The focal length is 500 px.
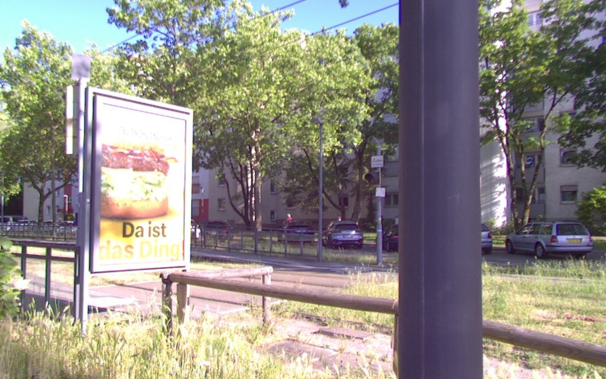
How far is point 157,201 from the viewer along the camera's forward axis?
5.78 meters

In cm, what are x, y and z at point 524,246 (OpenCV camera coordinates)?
(923, 235, 2193)

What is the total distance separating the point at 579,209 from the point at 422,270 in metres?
27.4

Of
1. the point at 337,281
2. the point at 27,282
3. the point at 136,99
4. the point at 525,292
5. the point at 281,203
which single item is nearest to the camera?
the point at 27,282

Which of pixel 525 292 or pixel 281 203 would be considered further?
pixel 281 203

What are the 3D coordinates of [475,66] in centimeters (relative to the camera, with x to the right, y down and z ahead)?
(65, -46, 201)

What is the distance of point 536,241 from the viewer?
825 inches

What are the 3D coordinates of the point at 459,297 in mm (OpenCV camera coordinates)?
(2536, 1728, 8418)

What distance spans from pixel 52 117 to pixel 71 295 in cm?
2777

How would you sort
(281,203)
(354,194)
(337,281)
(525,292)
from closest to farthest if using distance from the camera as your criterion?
(525,292) < (337,281) < (354,194) < (281,203)

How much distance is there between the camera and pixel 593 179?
1541 inches

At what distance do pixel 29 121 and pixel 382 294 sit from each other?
3223 cm

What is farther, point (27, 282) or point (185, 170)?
point (185, 170)

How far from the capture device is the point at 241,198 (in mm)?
51015

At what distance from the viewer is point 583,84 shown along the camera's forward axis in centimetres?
2890

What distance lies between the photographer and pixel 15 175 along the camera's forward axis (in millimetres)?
53747

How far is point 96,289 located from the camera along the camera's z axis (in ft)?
31.1

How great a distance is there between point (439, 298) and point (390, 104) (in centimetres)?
2747

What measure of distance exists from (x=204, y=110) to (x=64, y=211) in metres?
57.9

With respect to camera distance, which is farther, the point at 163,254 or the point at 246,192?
the point at 246,192

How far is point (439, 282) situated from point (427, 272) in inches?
30.8

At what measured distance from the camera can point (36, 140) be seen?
3312 centimetres

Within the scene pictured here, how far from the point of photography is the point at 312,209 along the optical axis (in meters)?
51.6
